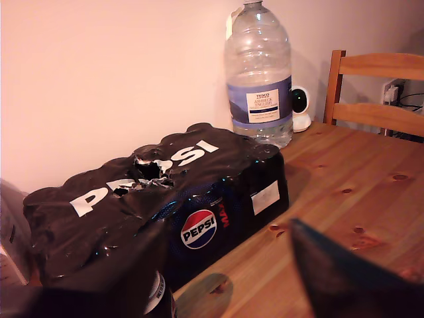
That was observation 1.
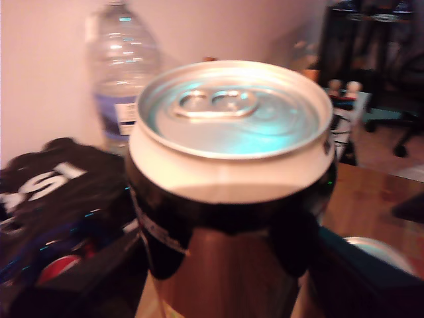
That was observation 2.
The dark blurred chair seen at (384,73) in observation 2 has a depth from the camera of 261.0 centimetres.
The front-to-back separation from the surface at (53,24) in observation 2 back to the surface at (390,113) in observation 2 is 200.4 centimetres.
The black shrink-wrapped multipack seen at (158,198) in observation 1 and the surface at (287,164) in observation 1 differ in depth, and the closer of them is the black shrink-wrapped multipack seen at (158,198) in observation 1.
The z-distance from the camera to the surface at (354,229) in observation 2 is 51.3 centimetres.
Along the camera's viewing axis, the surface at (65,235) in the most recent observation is 36.4 centimetres out.
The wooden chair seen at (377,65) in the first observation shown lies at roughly 77.2 centimetres from the camera.
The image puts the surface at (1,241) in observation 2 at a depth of 35.3 centimetres.
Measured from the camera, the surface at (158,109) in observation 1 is 63.4 centimetres away.
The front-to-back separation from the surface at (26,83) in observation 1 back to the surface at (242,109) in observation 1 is 20.7 centimetres.
